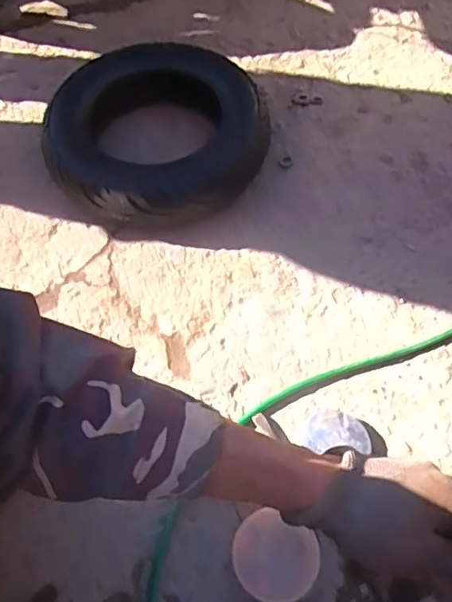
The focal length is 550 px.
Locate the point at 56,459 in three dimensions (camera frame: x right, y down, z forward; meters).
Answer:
(-0.108, 0.100, 0.349)

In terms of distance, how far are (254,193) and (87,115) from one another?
286 mm

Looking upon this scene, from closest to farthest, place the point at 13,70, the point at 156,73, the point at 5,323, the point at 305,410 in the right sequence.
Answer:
the point at 5,323 → the point at 305,410 → the point at 156,73 → the point at 13,70

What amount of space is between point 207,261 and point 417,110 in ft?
1.433

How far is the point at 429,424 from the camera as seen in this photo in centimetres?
65.4

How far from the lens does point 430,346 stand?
27.60 inches

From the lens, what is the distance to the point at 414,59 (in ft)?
3.087

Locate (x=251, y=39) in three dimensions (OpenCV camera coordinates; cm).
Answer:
(4.7, -47.9, 100.0)

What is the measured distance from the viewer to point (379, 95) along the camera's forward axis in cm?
91.2

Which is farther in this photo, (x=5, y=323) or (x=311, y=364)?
(x=311, y=364)

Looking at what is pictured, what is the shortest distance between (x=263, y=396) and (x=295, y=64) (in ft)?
1.943

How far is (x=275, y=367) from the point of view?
0.692 metres

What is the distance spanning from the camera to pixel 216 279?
0.752 metres

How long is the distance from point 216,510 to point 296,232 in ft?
1.279

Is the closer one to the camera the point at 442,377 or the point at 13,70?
the point at 442,377

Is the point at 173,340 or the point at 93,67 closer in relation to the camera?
the point at 173,340

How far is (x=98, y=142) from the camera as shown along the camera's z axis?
2.833 ft

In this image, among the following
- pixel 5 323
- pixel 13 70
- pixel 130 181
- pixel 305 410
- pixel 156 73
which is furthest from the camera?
pixel 13 70

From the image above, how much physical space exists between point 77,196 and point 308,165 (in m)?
0.348

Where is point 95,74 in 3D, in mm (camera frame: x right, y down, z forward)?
(-198, -342, 820)

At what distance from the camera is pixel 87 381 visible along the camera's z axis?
0.363 meters

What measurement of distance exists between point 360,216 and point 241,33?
0.452 m

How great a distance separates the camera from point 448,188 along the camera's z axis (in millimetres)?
811
